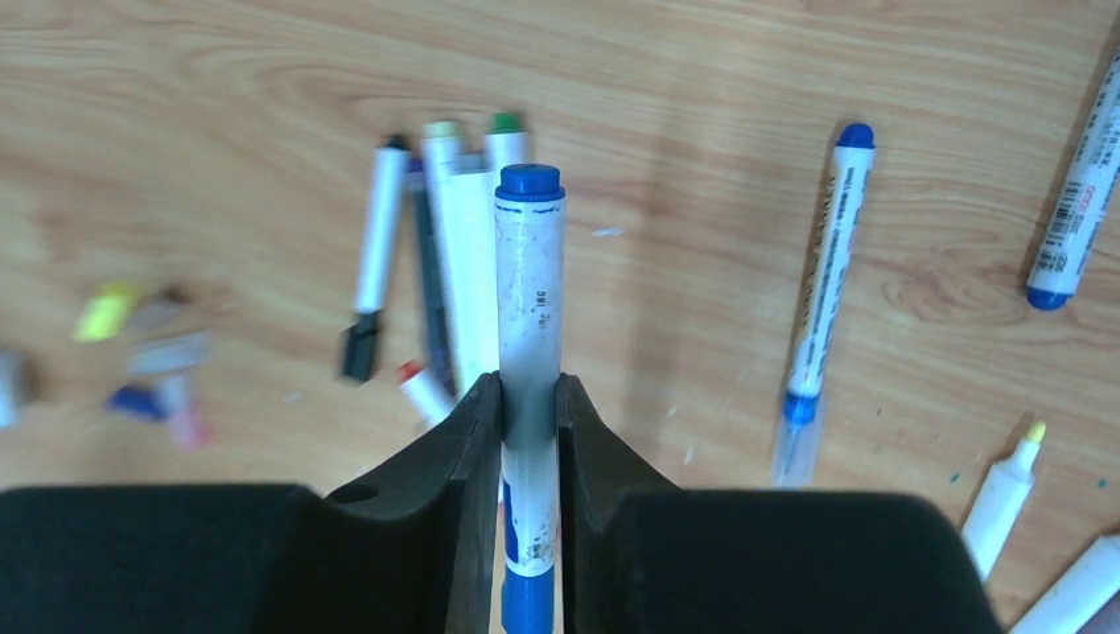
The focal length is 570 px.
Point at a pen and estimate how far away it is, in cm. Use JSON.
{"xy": [390, 164], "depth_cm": 21.5}
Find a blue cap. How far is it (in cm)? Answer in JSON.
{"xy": [530, 181], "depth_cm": 11.3}
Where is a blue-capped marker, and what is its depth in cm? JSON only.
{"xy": [853, 155], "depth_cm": 17.6}
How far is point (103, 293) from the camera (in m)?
0.264
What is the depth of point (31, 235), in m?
0.274
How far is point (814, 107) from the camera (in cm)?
18.5
